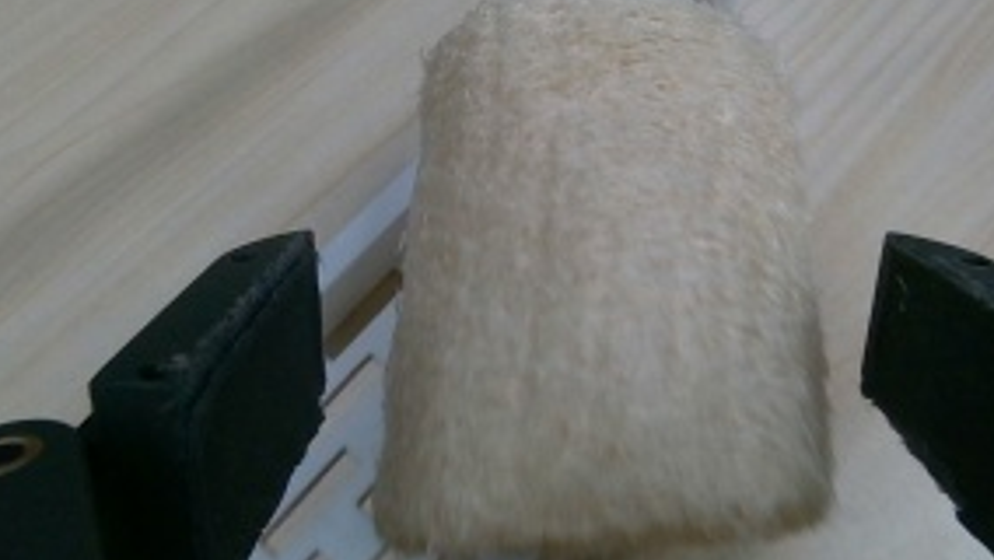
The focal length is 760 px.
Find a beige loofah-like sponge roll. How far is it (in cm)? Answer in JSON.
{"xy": [607, 407], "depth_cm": 8.3}
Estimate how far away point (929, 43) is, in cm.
17.7
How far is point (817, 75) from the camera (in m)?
0.17
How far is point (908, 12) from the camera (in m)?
0.18
